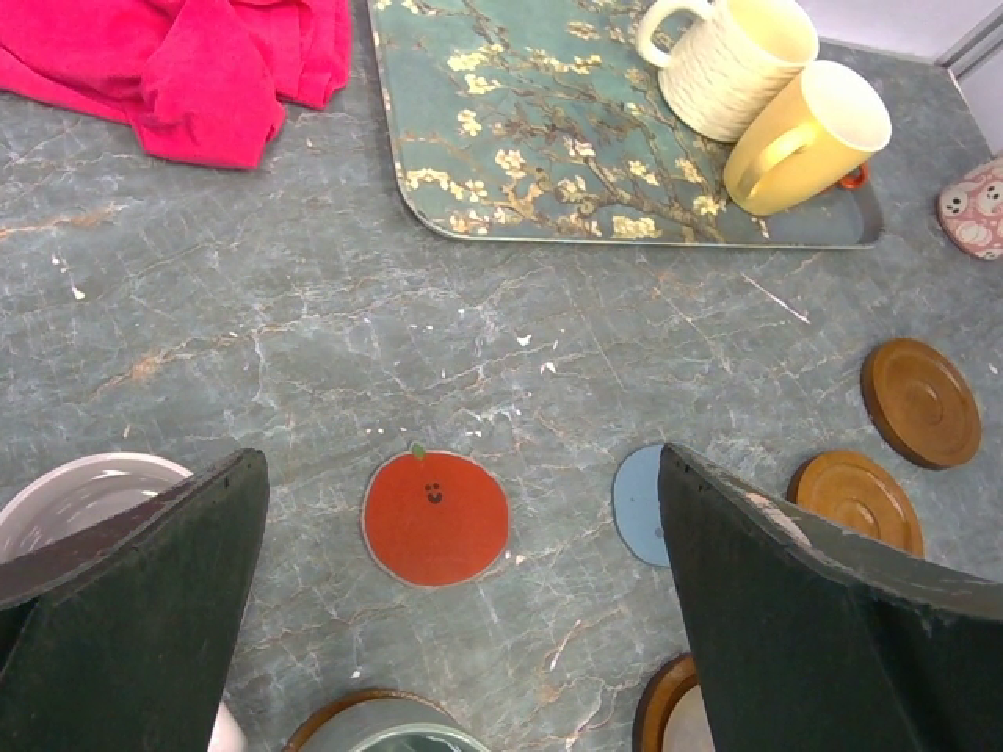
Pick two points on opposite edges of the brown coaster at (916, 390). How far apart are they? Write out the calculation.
Physical span ~ 10.6 cm
Opposite edges: (890, 342), (952, 466)
Span in pixels = sqrt((952 - 890)**2 + (466 - 342)**2) = 139 px
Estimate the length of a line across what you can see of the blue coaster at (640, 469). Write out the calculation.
Physical span ~ 7.0 cm
Opposite edges: (636, 451), (643, 560)
Span in pixels = sqrt((643 - 636)**2 + (560 - 451)**2) = 109 px
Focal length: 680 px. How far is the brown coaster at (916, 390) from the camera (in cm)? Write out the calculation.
Distance from the camera = focal length * physical span / span in pixels = 680 * 10.6 / 139 = 51.9 cm
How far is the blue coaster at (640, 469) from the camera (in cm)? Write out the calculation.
Distance from the camera = focal length * physical span / span in pixels = 680 * 7.0 / 109 = 43.7 cm
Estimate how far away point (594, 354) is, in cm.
46.7
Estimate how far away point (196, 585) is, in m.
0.11
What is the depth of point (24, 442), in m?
0.34
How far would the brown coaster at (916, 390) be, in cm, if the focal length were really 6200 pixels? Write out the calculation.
Distance from the camera = focal length * physical span / span in pixels = 6200 * 10.6 / 139 = 472.8 cm
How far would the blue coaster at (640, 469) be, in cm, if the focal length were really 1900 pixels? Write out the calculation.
Distance from the camera = focal length * physical span / span in pixels = 1900 * 7.0 / 109 = 122.0 cm
